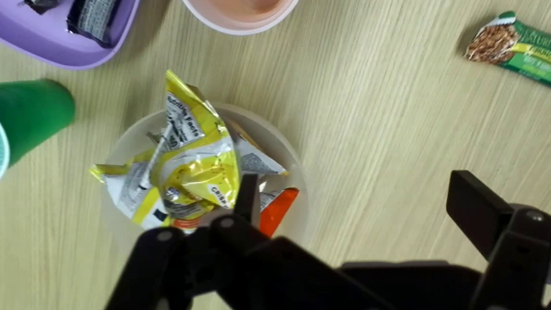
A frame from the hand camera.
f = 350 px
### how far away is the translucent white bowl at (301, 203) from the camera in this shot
roughly 37.7 cm

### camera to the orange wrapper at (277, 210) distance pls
roughly 34.9 cm

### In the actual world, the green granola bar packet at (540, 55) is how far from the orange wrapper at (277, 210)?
roughly 29.0 cm

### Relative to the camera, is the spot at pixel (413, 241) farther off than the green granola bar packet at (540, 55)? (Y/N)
Y

